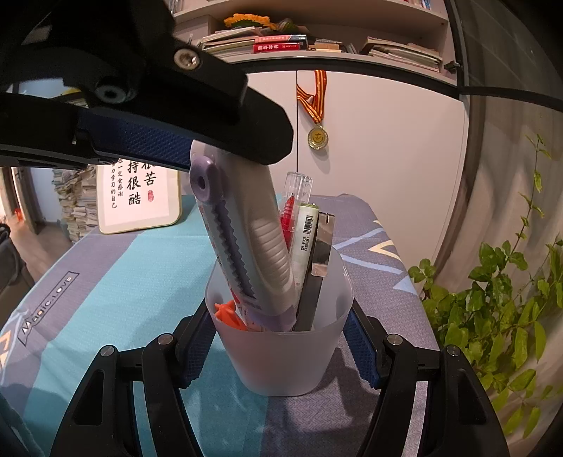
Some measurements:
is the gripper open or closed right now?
The gripper is open.

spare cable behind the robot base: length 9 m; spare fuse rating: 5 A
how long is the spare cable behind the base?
The spare cable is 9 m long.

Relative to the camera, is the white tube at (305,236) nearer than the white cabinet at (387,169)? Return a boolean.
true

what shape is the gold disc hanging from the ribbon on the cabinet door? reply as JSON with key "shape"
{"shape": "round"}

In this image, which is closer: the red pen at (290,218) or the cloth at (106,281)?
the red pen

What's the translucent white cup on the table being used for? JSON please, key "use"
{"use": "holding stationery and small items"}

